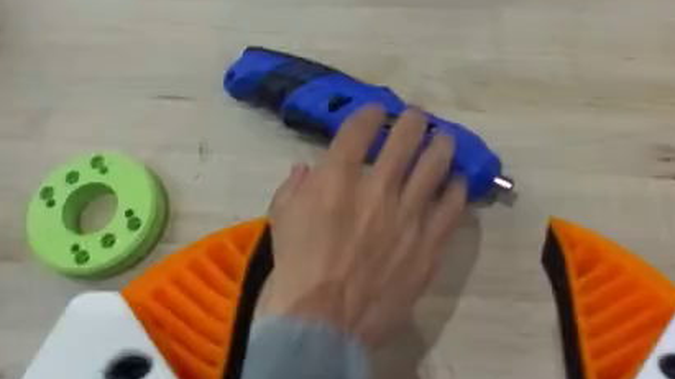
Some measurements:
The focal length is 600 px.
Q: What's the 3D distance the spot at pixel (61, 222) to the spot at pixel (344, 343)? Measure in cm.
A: Around 23.6 centimetres, point to point.
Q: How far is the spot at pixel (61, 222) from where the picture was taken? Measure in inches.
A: Depth: 16.3 inches.
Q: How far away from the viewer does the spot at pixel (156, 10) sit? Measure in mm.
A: 467 millimetres from the camera.
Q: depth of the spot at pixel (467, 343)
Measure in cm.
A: The camera is 40.6 centimetres from the spot at pixel (467, 343).
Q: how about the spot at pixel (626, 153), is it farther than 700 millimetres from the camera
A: No
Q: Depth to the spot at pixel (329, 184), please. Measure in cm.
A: Approximately 31.3 centimetres.
